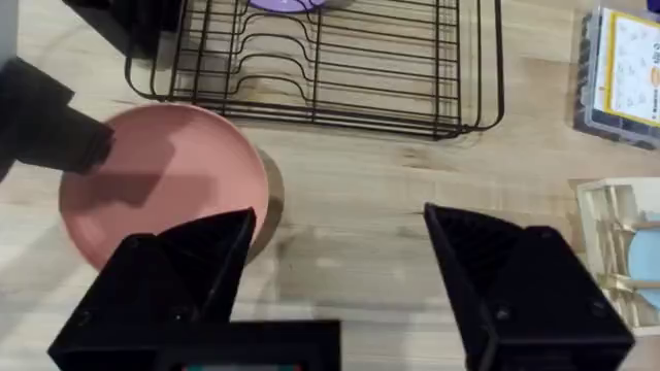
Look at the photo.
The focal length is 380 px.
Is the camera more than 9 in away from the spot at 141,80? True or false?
true
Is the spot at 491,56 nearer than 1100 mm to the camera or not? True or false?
true
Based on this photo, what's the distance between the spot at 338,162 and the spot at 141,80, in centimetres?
~26.7 cm
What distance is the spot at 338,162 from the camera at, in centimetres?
It's roughly 47.8 cm from the lens.
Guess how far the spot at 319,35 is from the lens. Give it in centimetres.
I'd say 50.7 cm.
